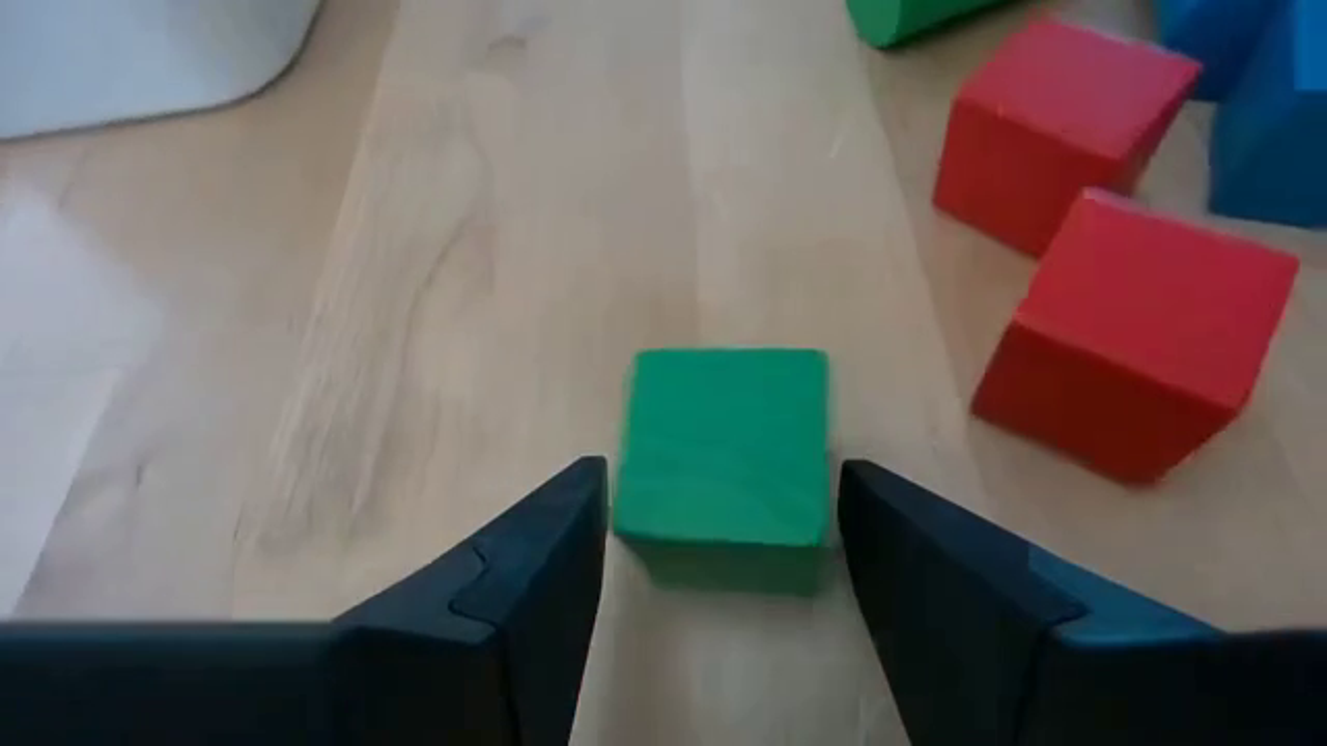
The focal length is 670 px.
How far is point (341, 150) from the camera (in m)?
0.19
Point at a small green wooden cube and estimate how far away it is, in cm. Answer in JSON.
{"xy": [724, 444], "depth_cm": 9.3}
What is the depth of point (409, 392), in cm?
14.4
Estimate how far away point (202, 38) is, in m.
0.19
